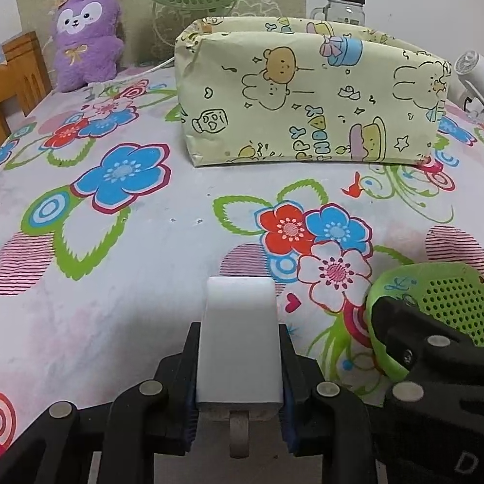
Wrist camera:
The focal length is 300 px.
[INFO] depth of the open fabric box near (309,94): 16.8 centimetres
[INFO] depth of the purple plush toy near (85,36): 36.0 centimetres
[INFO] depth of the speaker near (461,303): 12.5 centimetres
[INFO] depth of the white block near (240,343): 9.0 centimetres
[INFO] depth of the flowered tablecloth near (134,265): 16.2 centimetres
